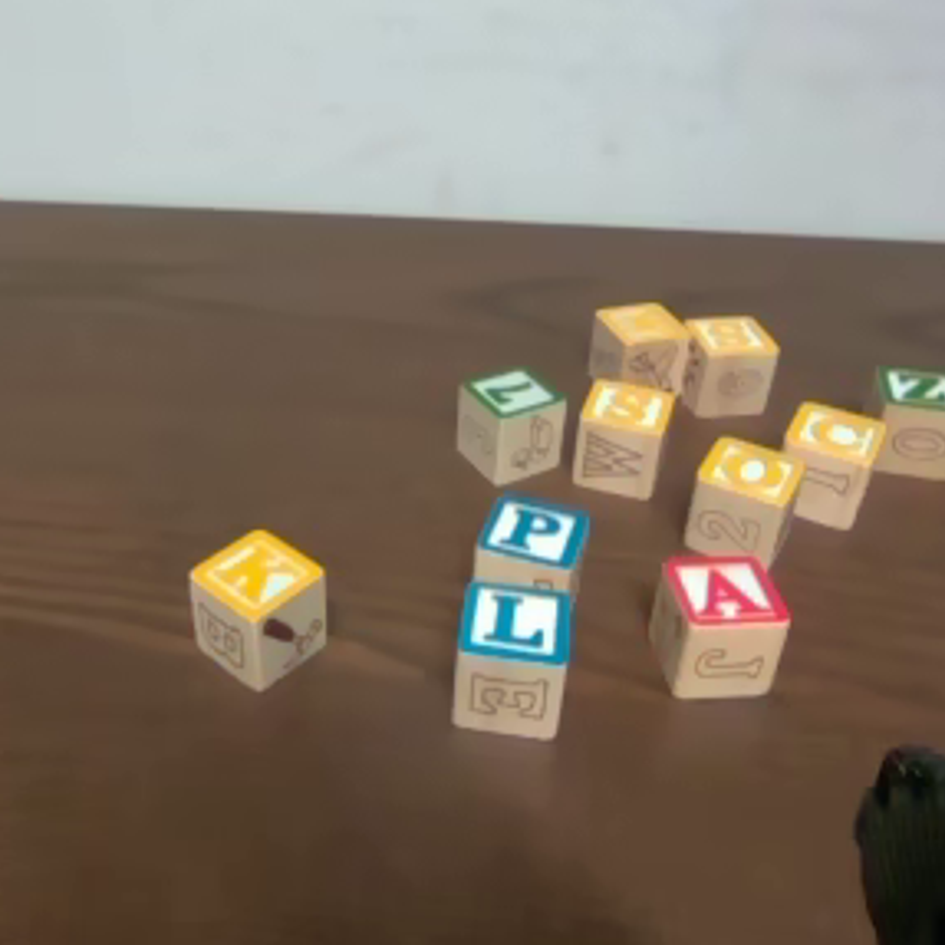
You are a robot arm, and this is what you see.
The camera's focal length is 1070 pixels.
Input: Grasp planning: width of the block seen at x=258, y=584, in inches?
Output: ~1.8in
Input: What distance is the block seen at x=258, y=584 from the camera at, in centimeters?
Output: ~31.4cm
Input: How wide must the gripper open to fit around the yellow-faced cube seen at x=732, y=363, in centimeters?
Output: ~3.4cm
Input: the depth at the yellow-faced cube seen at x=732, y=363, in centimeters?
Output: ~42.2cm
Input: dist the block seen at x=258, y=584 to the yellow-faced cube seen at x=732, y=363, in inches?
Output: ~8.7in
